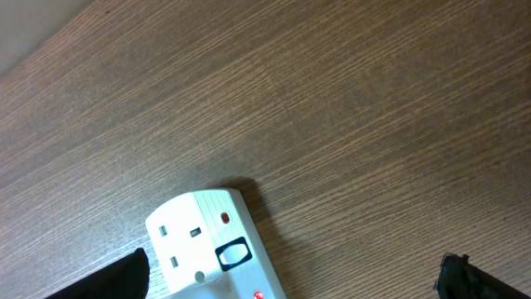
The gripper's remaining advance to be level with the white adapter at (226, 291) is 5.2 centimetres.
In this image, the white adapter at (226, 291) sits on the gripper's left.
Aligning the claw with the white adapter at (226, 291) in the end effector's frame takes 3.9 centimetres left and 6.8 centimetres down.
